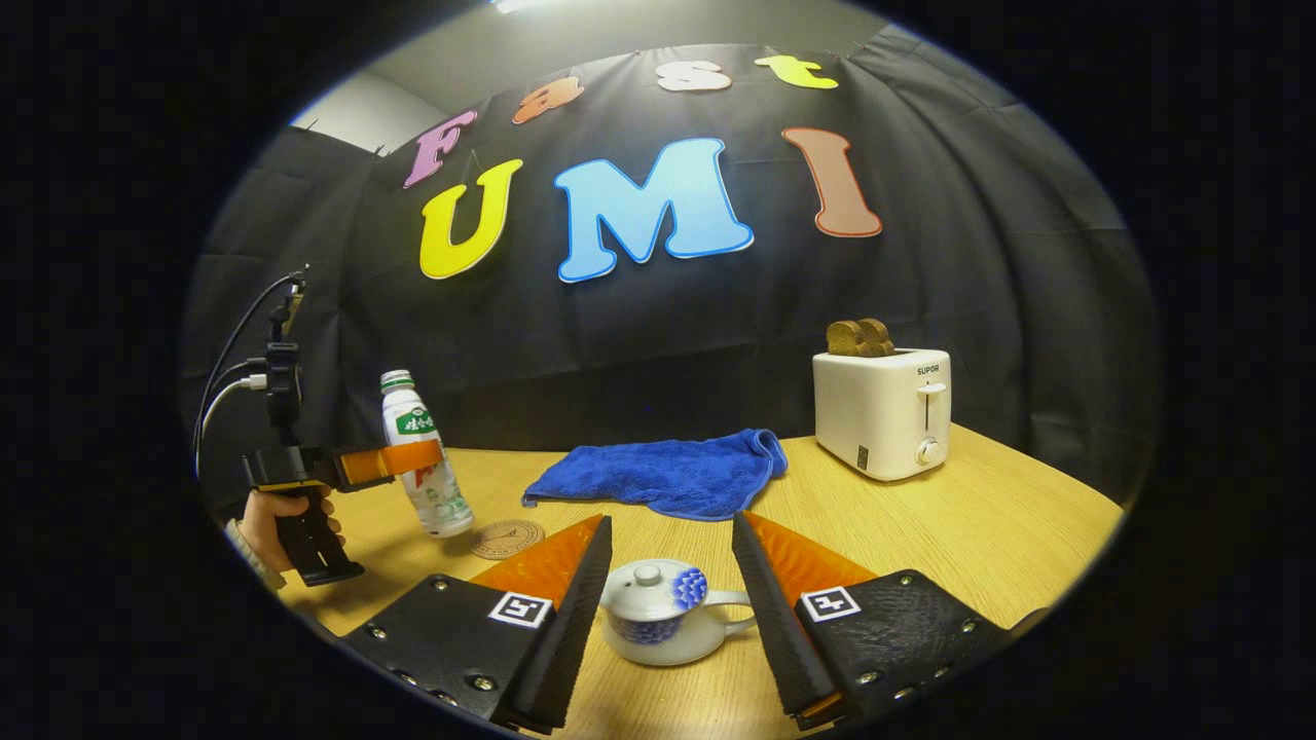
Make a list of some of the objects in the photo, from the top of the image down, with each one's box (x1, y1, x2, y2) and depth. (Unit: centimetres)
brown letter I: [782, 127, 882, 237]; 50.1 cm
blue letter M: [554, 138, 754, 283]; 53.4 cm
yellow letter U: [419, 159, 523, 280]; 61.9 cm
white toaster: [812, 348, 951, 481]; 29.1 cm
blue towel: [522, 430, 788, 521]; 38.3 cm
round brown coaster: [471, 520, 544, 560]; 27.8 cm

